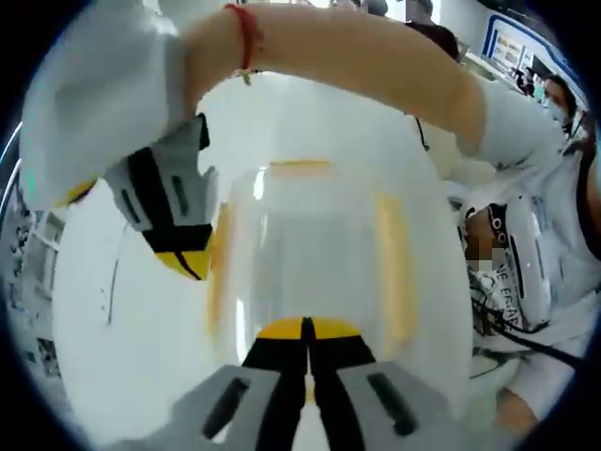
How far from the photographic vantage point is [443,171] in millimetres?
809

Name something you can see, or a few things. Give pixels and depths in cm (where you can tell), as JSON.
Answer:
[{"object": "white counter", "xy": [103, 310]}, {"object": "storage box", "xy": [311, 253], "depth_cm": 22.2}]

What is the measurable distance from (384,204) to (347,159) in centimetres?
8.9

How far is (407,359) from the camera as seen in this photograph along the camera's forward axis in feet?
0.518

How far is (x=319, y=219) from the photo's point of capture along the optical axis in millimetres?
239

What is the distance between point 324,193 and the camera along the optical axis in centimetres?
25.4

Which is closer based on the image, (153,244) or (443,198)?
(153,244)

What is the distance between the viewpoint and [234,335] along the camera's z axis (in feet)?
0.611

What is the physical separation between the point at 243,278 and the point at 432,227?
0.803ft

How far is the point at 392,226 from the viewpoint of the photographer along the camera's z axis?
0.227 metres

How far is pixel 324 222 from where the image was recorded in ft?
0.776

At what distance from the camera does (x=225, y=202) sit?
262mm

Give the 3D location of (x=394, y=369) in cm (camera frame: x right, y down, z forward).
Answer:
(3.1, 4.9, 4.8)

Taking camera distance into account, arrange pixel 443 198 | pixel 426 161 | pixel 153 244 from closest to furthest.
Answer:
pixel 153 244 → pixel 443 198 → pixel 426 161

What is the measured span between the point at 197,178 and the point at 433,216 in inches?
10.58

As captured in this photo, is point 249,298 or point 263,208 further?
point 263,208

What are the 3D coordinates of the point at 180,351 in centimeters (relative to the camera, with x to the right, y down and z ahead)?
(-15.6, 16.1, 17.6)

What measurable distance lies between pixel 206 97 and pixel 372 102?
45.6 cm
